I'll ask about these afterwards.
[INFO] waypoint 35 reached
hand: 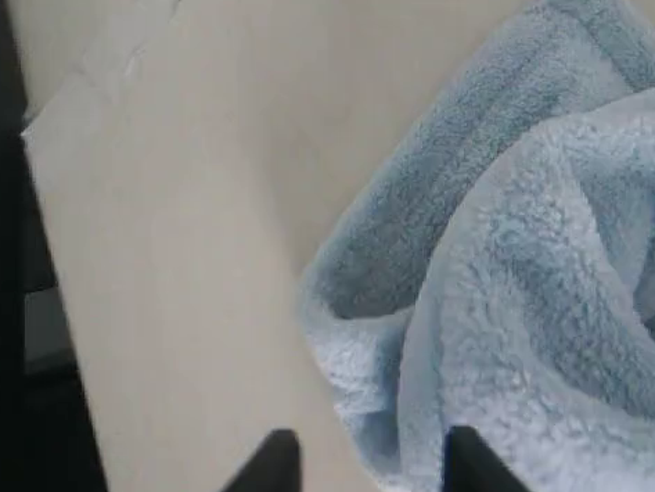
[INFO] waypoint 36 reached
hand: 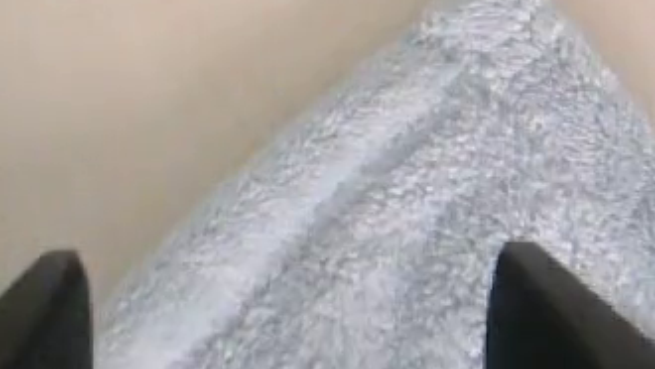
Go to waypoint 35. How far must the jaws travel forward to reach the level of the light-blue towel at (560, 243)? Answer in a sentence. The light-blue towel at (560, 243) is 0.061 meters ahead.
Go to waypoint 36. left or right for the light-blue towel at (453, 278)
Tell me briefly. Right.
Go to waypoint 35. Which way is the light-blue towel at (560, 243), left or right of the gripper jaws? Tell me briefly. The light-blue towel at (560, 243)? right.
